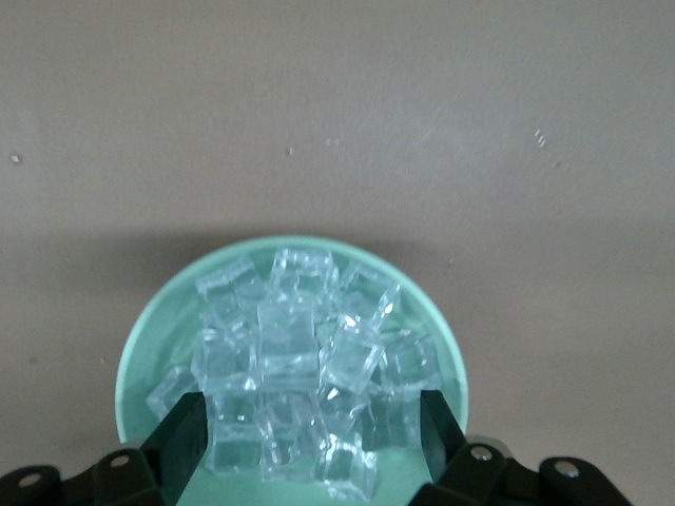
**How distant is the heaped ice @ (306, 357) from the surface at (401, 333)?**
approx. 4.0 cm

**How distant is the surface at (425, 373) from the surface at (644, 150)?**
approx. 15.4 cm

**How distant is the surface at (175, 167) from the surface at (116, 144)?**
approx. 2.9 cm

**How distant is the surface at (647, 419) from the surface at (398, 221)?**
approx. 17.1 cm

**does the surface at (425, 373) sit further than 10 cm away from the lens**
yep

